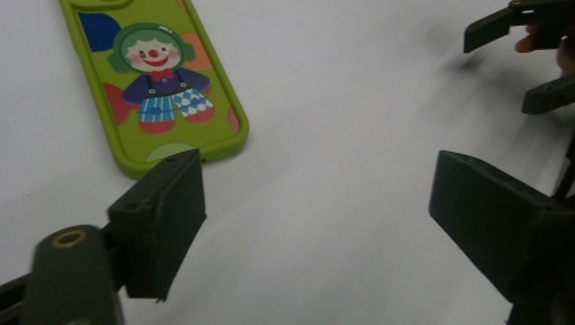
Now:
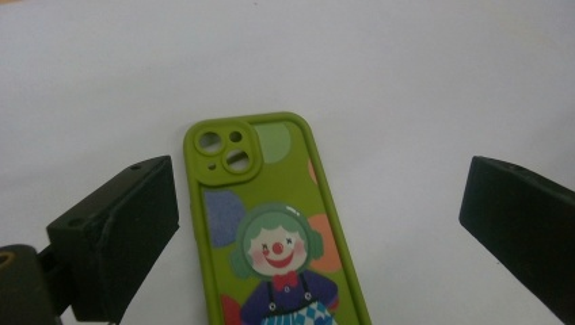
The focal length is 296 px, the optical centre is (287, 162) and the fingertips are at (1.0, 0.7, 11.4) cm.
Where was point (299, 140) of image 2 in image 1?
out of view
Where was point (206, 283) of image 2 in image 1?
[89, 76]
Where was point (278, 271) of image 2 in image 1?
[155, 68]
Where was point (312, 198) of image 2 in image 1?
[183, 21]
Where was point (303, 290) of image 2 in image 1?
[178, 81]
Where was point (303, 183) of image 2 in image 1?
[173, 10]
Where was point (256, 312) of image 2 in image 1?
[138, 94]
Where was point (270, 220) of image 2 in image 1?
[145, 34]
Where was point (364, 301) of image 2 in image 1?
[233, 89]
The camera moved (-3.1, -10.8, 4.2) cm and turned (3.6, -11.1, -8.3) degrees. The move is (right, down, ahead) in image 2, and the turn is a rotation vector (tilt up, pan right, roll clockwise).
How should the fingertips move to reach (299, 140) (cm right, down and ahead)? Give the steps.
In image 1: out of view, so can't triangulate
Estimated depth ≈ 18.2 cm
Right of the camera = (x - centre x) × depth / focal length = (299 - 287) × 18.2 / 296 = 0.7 cm
Down from the camera = (y - centre y) × depth / focal length = (140 - 162) × 18.2 / 296 = -1.4 cm
Offset = (right, down, depth) - fingertips = (0.7, -1.4, 18.2) - (1.0, 0.7, 11.4) = (-0.3, -2.1, 6.8) cm
Between the fingers? no
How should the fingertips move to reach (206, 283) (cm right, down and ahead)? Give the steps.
In image 1: (89, 76)
Lens distortion: small
With the camera's turn undone = (89, 76) rotated by (-3.6, 11.1, 8.3) degrees = (177, 82)
Disparity in y = 82 - 283 = -201 px
Pixels from centre = 82 - 162 = -80 px
Depth = (focal length × move down - pixels from centre × move ahead) / disparity = (296 × (-10.8) - (-80) × 4.2) / (-201) = (-3196.8 - (-336)) / (-201) = -2860.8 / (-201) = 14.2 cm
Right of the camera = (x - centre x) × depth / focal length = (206 - 287) × 14.2 / 296 = -3.9 cm
Down from the camera = (y - centre y) × depth / focal length = (283 - 162) × 14.2 / 296 = 5.8 cm
Offset = (right, down, depth) - fingertips = (-3.9, 5.8, 14.2) - (1.0, 0.7, 11.4) = (-4.9, 5.1, 2.8) cm
Between the fingers? no
